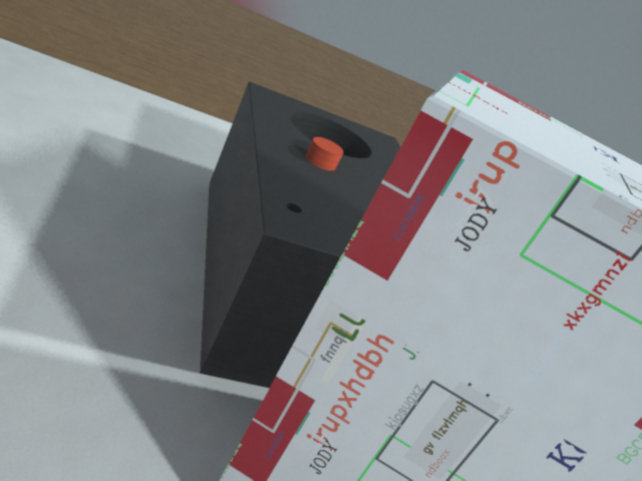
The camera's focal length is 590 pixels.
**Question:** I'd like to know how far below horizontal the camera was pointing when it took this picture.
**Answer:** about 27 deg

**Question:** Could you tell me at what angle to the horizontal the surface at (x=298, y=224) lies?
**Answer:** about 0 deg

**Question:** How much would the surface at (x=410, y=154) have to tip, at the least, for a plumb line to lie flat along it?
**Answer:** about 0 deg

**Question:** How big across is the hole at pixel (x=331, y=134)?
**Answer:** about 4.4 centimeters

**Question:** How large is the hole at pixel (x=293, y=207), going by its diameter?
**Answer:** about 0.6 centimeters

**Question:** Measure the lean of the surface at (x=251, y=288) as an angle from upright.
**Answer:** about 0 deg

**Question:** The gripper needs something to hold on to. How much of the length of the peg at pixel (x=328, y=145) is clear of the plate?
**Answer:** about 0.8 centimeters

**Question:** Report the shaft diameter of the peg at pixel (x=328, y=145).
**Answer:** about 1.4 centimeters

